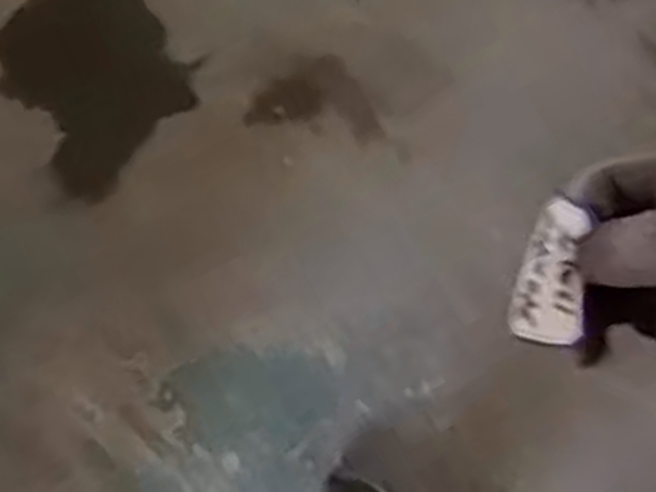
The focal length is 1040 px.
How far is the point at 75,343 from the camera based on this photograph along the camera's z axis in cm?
160.3

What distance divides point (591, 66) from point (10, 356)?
1.090m

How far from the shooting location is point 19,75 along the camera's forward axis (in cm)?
176.0

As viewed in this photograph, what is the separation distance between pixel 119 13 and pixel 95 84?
0.132m

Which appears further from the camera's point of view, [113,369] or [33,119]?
[33,119]

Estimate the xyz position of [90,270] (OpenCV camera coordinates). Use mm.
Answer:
(-378, 39, 1645)

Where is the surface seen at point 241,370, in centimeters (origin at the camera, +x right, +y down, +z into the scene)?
(-13.0, 18.7, 156.1)

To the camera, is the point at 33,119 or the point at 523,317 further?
the point at 33,119

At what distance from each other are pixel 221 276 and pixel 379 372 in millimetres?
287

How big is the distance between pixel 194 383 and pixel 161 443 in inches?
3.92

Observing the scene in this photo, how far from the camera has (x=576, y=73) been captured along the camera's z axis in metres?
1.838

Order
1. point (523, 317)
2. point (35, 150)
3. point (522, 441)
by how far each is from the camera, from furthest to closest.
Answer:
point (35, 150) > point (522, 441) > point (523, 317)

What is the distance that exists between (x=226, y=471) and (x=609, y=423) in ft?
1.881

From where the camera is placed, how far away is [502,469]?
5.032 ft

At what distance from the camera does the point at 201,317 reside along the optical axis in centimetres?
161.4

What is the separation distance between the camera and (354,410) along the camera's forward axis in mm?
1577

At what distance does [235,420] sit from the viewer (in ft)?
5.014

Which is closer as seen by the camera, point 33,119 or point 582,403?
point 582,403

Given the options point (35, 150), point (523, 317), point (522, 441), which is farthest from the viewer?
point (35, 150)

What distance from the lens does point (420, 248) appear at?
1654 millimetres

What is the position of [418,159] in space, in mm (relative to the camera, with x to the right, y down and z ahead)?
(147, -142, 1712)

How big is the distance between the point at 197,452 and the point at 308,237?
369mm

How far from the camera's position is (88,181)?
170.0 centimetres
